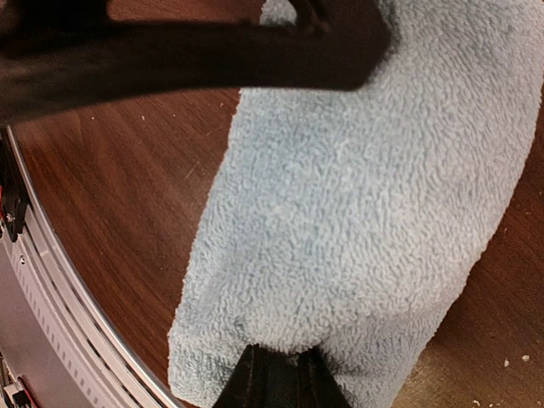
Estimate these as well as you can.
Q: Range to point (145, 105) in centimeters? A rough figure will do. Reply in plain English.
A: I'd estimate 14 cm.
Q: does the camera sit more than 10 cm from point (34, 263)
Return a boolean.
A: true
Q: Is point (388, 320) more in the foreground than point (63, 225)? Return a boolean.
A: true
Q: Could you tell me how far apart point (378, 209) and point (286, 328) really are in centimeters? A rough figure will do. Reply in plain English.
A: My estimate is 4 cm.
